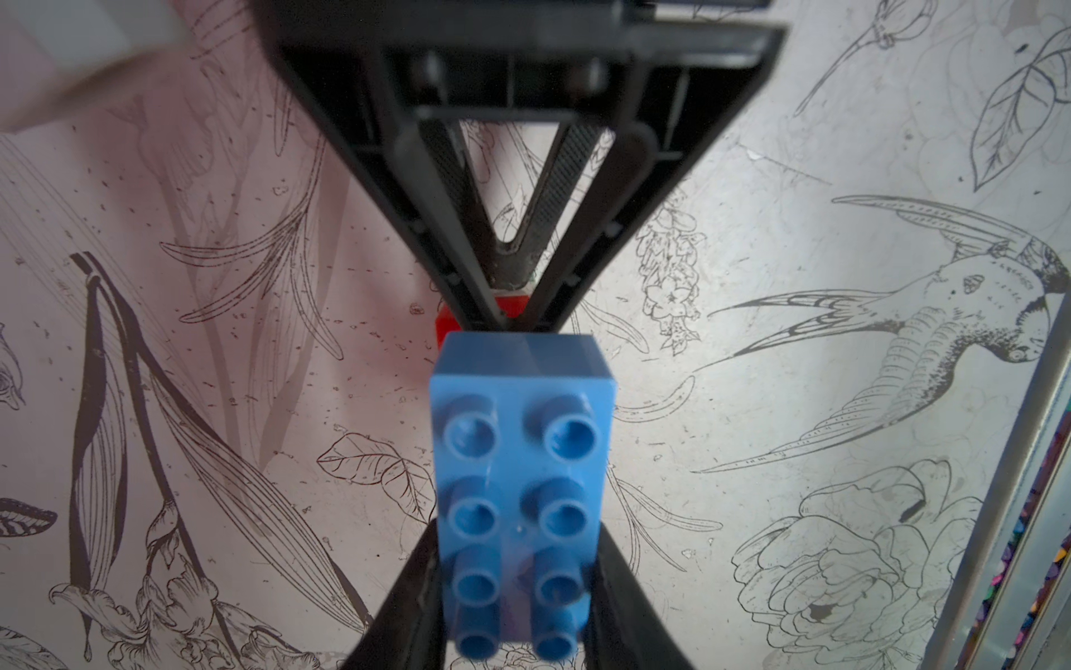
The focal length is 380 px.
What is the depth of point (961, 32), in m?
0.136
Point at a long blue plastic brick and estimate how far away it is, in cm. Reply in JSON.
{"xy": [522, 389], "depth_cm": 6.1}
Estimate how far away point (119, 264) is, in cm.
15.9
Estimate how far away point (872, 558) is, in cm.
21.2
